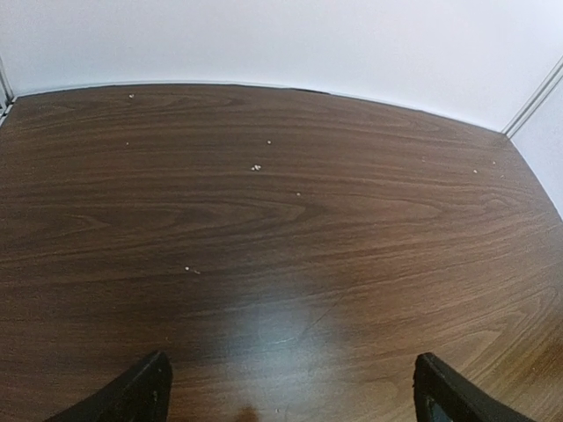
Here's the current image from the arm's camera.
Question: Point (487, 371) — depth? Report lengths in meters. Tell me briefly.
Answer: The range from the camera to point (487, 371) is 0.256 m.

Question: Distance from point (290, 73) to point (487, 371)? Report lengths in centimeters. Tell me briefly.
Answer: The distance separating point (487, 371) and point (290, 73) is roughly 50.7 cm.

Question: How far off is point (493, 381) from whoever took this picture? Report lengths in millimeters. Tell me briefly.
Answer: Point (493, 381) appears at a camera distance of 250 mm.

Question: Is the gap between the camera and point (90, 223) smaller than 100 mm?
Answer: no

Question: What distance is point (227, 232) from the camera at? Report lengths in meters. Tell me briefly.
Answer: Looking through the camera, point (227, 232) is about 0.274 m away.

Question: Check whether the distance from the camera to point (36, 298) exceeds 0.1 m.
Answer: yes

